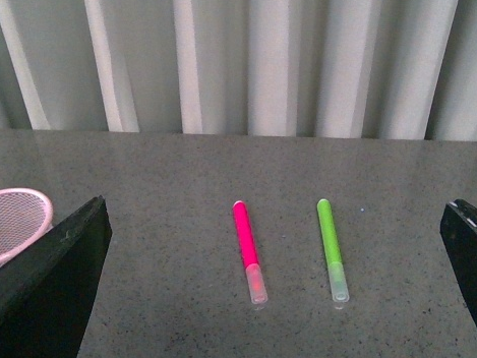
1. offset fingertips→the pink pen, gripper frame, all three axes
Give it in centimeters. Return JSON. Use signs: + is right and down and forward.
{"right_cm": -0.1, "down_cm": 26.4, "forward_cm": 26.4}
